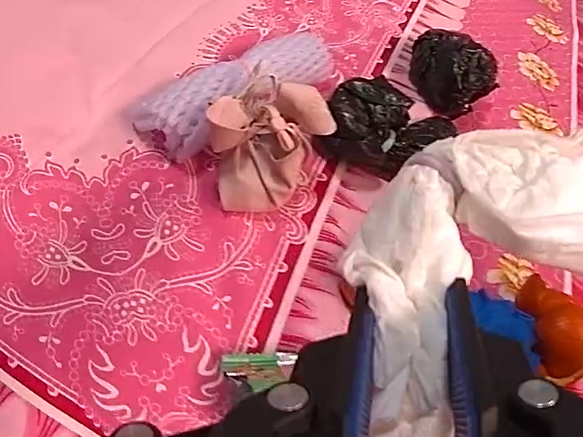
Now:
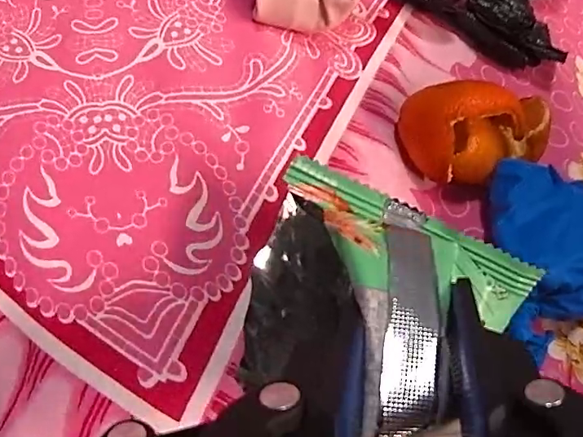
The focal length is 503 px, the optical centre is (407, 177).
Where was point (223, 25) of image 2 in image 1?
[200, 217]
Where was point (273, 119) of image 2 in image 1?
[246, 287]
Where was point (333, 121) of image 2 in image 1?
[289, 281]
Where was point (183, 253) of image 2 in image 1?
[200, 392]
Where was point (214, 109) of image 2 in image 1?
[204, 287]
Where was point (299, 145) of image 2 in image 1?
[267, 303]
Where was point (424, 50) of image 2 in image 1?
[358, 201]
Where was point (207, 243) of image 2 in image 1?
[214, 382]
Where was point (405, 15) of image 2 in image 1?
[340, 173]
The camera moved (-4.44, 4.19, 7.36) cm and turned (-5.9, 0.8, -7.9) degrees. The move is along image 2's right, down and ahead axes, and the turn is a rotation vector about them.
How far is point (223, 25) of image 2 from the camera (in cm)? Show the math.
Same point in image 1: (200, 217)
Lens distortion: too large to triangulate
Depth by eye ~ 19.4 cm
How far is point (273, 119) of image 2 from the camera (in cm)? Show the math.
Same point in image 1: (246, 287)
Lens distortion: too large to triangulate
Depth by eye ~ 18.4 cm
